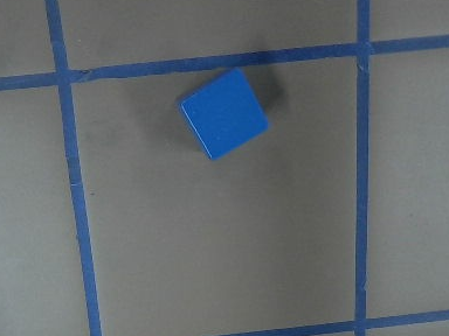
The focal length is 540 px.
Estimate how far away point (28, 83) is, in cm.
42.5
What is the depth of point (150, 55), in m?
0.424
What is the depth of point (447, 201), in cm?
46.9
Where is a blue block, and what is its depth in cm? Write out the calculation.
Pixel: (223, 112)
Edges: (207, 84), (242, 144)
Size in pixels = √((242 - 207)² + (144 - 84)²) = 69 px
True size ≈ 4.9 cm
Depth = focal length × true size / size in pixels = 540 × 4.9 / 69 = 38.3 cm
